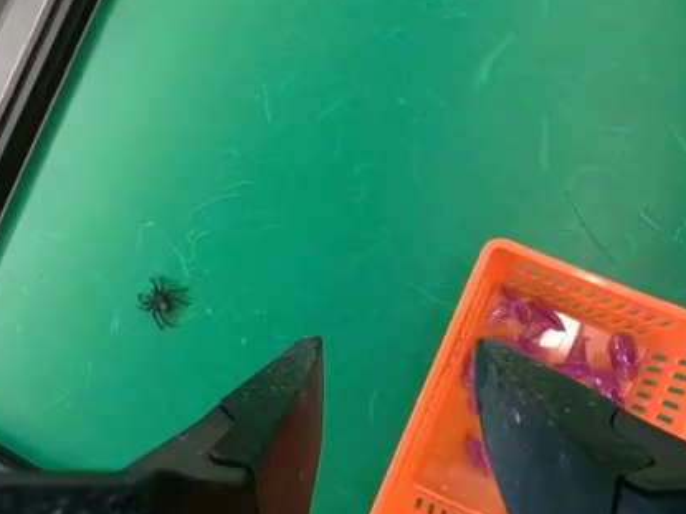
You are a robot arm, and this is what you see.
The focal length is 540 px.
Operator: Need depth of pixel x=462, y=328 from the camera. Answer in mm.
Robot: 258 mm
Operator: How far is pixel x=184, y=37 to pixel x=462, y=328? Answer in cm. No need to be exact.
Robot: 27 cm
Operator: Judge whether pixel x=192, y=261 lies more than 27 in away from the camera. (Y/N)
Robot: N
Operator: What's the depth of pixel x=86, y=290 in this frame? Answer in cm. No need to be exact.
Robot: 35 cm
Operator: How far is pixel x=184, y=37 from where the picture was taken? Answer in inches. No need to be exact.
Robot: 14 in
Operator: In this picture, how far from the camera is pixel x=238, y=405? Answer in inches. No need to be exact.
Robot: 3 in
